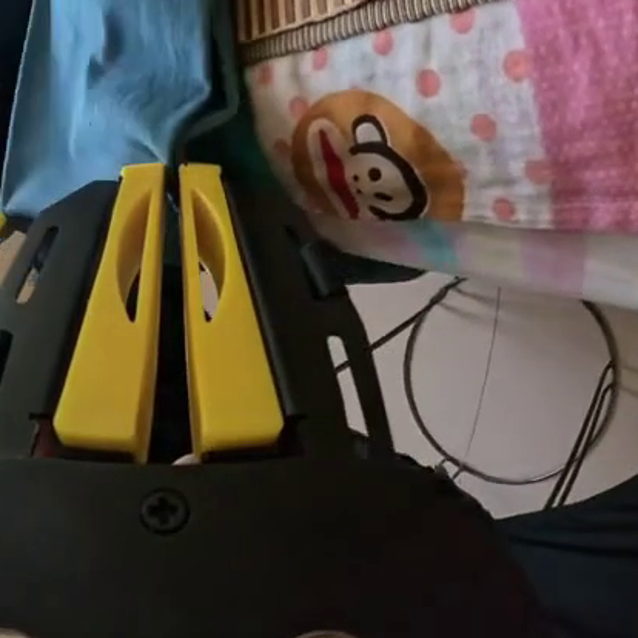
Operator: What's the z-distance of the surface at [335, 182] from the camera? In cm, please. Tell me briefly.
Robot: The surface at [335, 182] has a depth from the camera of 20.6 cm.
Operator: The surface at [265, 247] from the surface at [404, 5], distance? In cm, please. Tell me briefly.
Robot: Between the surface at [265, 247] and the surface at [404, 5], the distance is 11.1 cm.
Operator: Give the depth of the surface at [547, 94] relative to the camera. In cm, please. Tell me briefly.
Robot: Seen from the camera, the surface at [547, 94] lies at a depth of 12.2 cm.
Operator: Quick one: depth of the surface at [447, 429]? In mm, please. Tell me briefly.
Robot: The surface at [447, 429] sits 1035 mm from the camera.
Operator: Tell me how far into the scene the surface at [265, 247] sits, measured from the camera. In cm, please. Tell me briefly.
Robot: The surface at [265, 247] sits 9.2 cm from the camera.
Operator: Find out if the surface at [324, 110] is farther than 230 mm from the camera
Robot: No
